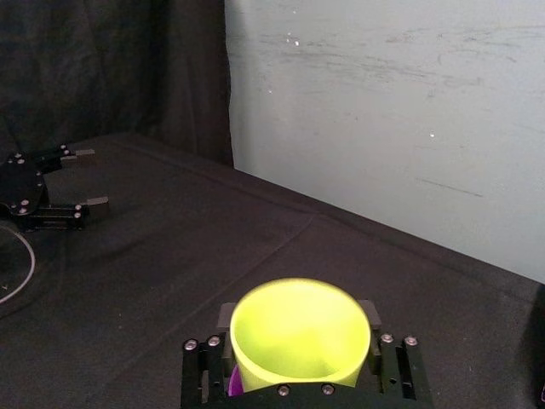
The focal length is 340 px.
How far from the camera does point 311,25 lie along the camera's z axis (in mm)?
675

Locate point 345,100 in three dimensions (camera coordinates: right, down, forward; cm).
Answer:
(14.3, -22.5, 69.0)

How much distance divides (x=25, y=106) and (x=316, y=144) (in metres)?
0.597

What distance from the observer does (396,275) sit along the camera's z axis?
352 millimetres

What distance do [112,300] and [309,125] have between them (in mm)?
584

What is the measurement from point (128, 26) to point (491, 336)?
80.5cm

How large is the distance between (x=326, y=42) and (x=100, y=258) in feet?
1.869

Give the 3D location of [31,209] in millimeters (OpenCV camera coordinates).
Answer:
(-215, -1, 293)

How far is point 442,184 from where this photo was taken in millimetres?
621

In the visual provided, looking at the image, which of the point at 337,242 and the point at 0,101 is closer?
the point at 337,242

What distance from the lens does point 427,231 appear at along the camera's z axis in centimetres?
68.0

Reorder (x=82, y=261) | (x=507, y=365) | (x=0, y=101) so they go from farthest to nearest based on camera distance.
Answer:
(x=0, y=101), (x=82, y=261), (x=507, y=365)

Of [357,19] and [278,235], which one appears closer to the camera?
[278,235]

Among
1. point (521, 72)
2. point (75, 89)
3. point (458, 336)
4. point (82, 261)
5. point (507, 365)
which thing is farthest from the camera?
point (75, 89)

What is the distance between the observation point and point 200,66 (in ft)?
2.546

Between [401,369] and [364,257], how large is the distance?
9.40 inches

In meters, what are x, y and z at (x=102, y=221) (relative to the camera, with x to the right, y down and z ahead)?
(-0.238, 0.015, 0.458)

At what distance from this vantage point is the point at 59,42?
62.9 centimetres

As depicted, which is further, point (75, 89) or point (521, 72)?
point (75, 89)

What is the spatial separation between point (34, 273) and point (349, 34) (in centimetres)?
62.8

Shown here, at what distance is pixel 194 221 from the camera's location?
0.453 metres

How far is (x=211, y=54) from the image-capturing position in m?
0.749

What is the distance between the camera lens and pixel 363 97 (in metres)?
0.660
